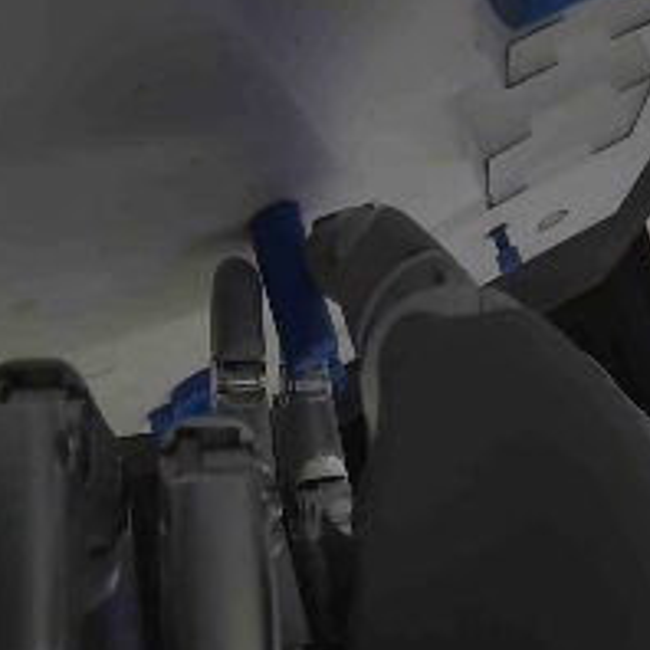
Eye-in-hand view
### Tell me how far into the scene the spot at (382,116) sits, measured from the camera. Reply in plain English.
The distance between the camera and the spot at (382,116) comes out to 13.0 centimeters.

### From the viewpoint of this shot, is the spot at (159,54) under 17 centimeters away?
yes

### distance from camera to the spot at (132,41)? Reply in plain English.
The distance between the lens and the spot at (132,41) is 6.8 centimeters.

